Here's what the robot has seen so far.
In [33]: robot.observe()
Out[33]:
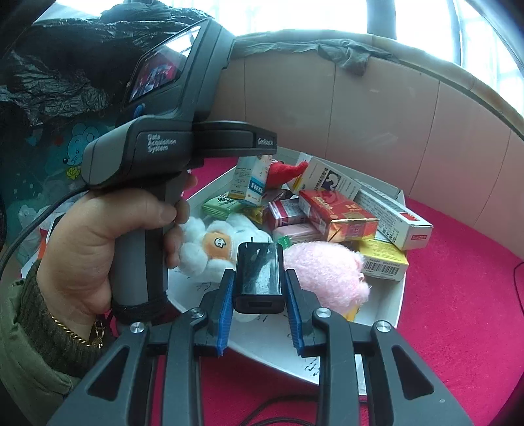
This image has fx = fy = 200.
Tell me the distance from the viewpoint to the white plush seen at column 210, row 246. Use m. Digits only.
0.161
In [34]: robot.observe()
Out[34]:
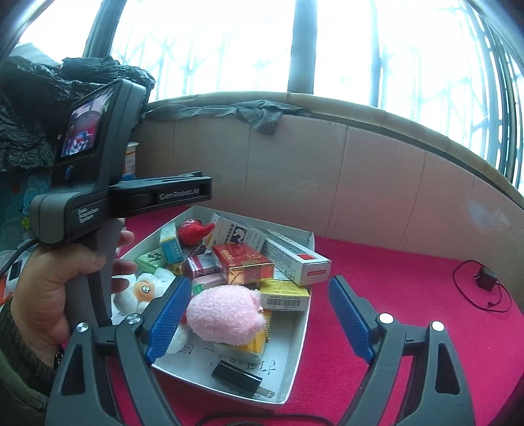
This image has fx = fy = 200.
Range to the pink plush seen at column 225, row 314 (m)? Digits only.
0.159
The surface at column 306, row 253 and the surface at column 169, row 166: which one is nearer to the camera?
surface at column 306, row 253
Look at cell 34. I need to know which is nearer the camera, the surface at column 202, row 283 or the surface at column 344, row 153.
surface at column 202, row 283
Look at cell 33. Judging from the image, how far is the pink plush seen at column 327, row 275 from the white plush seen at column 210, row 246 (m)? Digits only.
0.094
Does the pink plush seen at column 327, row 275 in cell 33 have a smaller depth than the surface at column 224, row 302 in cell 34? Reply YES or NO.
YES
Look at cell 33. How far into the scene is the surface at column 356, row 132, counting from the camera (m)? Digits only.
0.325
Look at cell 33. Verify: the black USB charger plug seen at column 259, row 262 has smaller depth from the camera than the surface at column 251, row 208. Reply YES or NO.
YES
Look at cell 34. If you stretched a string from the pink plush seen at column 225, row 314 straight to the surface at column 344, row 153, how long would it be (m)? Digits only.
0.363
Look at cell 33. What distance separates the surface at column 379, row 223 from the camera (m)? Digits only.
0.197
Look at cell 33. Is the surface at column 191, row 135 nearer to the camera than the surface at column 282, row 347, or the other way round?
surface at column 191, row 135
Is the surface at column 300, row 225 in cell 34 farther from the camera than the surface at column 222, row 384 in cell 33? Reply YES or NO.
YES
